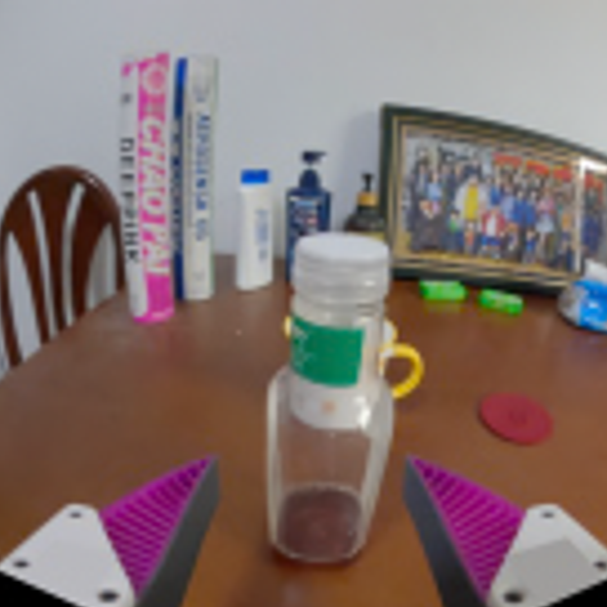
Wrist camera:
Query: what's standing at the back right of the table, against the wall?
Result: it's a framed group photo of a lot of people.
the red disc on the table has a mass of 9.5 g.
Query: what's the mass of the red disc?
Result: 9.5 g
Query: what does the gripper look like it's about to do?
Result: grab the clear bottle
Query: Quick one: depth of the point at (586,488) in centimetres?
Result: 24.9 cm.
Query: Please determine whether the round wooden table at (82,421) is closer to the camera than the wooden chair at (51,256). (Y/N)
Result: Y.
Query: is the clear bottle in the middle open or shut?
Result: it's shut, with a white lid on top.
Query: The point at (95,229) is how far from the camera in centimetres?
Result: 76.8 cm.
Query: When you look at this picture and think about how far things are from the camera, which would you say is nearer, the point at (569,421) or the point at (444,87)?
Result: The point at (569,421).
